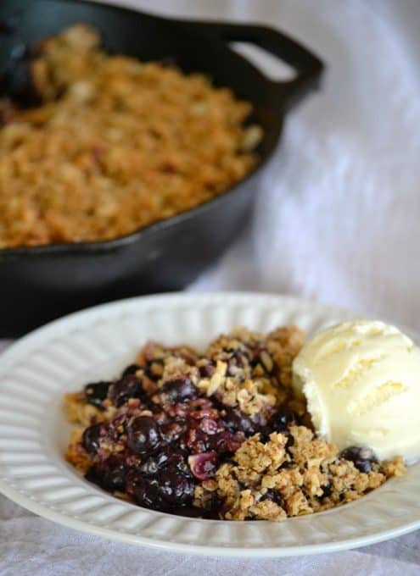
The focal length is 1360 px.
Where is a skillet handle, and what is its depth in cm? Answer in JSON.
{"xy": [274, 47], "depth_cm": 69.2}
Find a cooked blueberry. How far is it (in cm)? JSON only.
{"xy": [143, 435], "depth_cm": 45.4}
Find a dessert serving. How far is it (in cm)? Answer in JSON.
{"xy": [251, 423], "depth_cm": 46.1}
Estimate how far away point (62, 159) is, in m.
0.637
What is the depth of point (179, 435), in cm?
45.7
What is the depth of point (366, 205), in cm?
66.4
